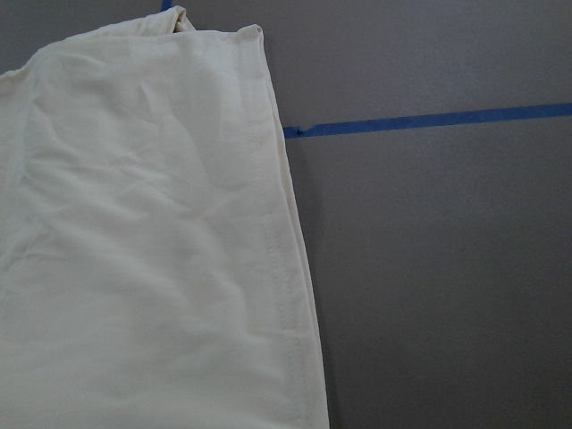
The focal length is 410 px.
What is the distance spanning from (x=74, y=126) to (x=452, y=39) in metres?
0.311

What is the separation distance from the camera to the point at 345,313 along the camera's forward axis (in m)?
0.259

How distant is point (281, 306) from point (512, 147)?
189 mm

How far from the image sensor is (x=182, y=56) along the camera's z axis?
349mm

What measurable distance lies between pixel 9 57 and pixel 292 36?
28.4cm

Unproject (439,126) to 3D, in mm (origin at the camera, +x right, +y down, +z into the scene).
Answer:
(109, -62, 296)

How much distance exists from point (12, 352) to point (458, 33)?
1.293 ft

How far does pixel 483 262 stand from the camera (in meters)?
0.256

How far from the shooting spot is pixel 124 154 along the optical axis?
12.91 inches

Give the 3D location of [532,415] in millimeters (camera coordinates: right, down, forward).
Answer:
(133, 109, 222)

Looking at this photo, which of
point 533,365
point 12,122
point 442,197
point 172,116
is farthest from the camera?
point 12,122

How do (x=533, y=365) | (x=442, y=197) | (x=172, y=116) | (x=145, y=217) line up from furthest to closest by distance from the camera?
(x=172, y=116) > (x=145, y=217) > (x=442, y=197) > (x=533, y=365)

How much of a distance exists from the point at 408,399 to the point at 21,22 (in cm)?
49.4

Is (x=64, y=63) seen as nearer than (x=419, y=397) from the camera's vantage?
No

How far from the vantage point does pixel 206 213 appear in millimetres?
300

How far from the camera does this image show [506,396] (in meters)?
0.228

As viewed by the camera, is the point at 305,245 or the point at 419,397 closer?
the point at 419,397

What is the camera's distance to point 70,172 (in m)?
0.324

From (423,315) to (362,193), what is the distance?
0.089 m

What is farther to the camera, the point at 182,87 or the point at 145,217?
the point at 182,87

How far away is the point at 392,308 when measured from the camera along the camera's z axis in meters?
0.255

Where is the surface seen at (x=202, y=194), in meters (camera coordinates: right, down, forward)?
(-0.063, -0.014, 0.307)

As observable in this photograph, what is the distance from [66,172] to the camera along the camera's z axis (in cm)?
32.5
